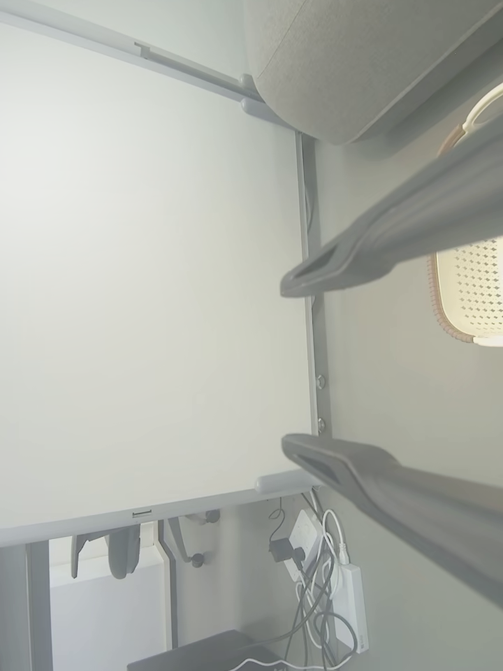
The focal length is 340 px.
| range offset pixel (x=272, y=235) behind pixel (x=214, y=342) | 123 millimeters. |
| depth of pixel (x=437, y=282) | 483 millimeters. |
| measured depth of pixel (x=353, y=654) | 739 millimeters. |
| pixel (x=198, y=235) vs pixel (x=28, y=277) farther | Pixel (x=198, y=235). |
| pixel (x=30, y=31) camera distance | 705 millimeters. |
